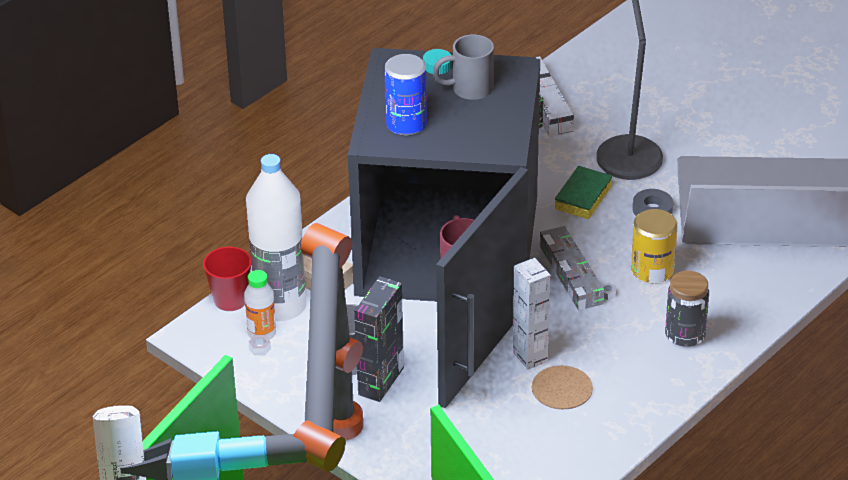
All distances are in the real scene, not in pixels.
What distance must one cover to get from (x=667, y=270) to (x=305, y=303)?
2.018ft

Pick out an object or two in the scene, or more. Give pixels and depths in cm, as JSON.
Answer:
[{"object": "coaster", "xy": [562, 387], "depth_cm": 381.5}, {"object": "mug", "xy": [469, 67], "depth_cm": 385.9}]

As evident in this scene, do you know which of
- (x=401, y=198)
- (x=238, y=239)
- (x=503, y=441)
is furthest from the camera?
(x=238, y=239)

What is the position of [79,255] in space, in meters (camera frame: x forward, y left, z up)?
(5.075, 0.742, -0.033)

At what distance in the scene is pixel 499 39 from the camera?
18.546 ft

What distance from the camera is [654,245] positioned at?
155.45 inches

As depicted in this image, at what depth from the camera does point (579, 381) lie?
3825 mm

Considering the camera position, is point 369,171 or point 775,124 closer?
point 369,171

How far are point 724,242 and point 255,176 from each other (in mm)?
1501

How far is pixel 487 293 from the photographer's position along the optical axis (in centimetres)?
378.1

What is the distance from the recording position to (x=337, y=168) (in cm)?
528.9

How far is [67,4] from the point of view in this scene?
499.0cm

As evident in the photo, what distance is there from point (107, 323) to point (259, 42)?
836 millimetres

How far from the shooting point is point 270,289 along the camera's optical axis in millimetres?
3868

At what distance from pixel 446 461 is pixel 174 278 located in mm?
1765

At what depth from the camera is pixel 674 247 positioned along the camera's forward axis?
3976 mm

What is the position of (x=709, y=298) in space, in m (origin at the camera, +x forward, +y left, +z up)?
(3.979, -0.482, -0.099)

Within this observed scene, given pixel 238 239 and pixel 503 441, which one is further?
pixel 238 239
